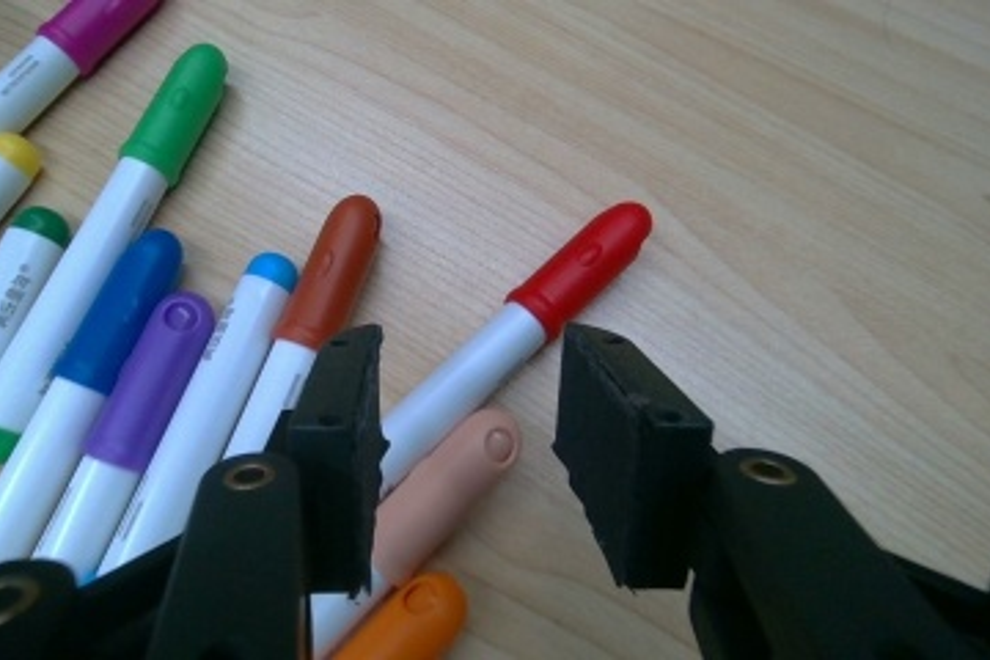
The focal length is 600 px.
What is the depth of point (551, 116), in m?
0.192
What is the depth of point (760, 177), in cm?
18.3
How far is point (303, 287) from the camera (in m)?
0.160
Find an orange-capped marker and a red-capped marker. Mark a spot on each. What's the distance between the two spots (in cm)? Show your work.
Orange-capped marker: at (336, 268), depth ≈ 16.1 cm
Red-capped marker: at (565, 284), depth ≈ 16.2 cm
Offset in the image plane ≈ 6.2 cm
Depth offset = 16.2 − 16.1 = 0.1 cm
Distance = √(offset in the image plane² + depth offset²) = √(6.2² + 0.1²) = 6.2 cm
